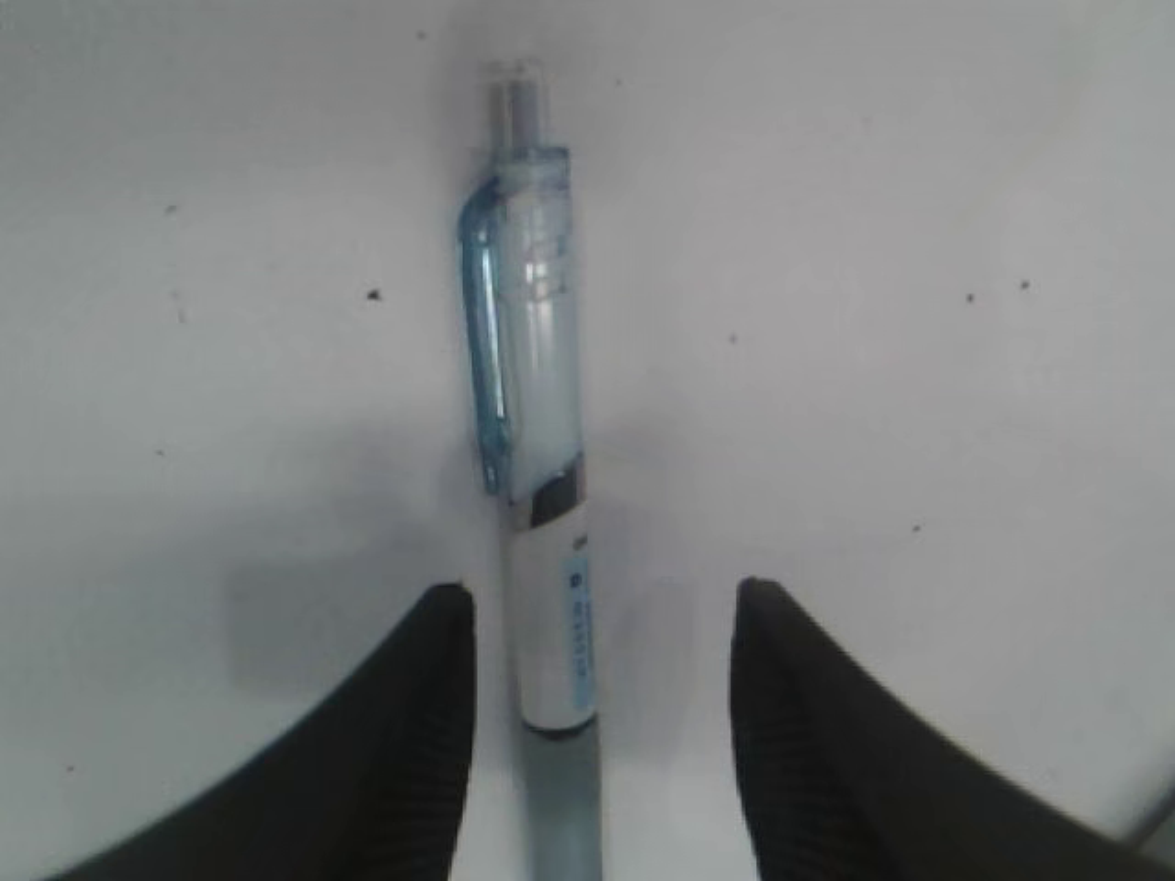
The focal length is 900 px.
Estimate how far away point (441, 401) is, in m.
0.13
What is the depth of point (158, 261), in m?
0.12
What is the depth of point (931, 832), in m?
0.07
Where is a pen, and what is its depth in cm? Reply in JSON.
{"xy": [516, 221], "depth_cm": 11.9}
